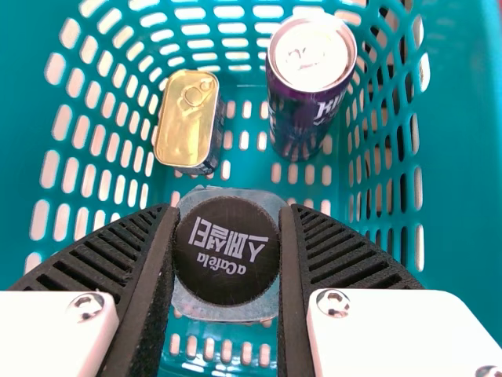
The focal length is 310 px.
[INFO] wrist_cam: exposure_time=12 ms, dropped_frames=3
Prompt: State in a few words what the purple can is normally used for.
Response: holding a drink

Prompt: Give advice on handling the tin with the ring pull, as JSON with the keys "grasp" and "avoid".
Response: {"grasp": "hold it by its sides", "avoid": "catching or lifting the ring pull"}

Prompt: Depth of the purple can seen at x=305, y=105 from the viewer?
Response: 199 millimetres

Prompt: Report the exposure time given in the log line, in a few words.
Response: 12 ms

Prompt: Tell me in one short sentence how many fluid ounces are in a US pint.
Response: There are 16 US fluid ounces in a US pint.

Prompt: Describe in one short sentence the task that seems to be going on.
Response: A gripper seems to be picking up or placing an item with a round black top in a basket.

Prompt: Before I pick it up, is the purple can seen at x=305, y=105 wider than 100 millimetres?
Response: no

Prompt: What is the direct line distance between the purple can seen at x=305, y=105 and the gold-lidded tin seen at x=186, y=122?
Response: 145 millimetres

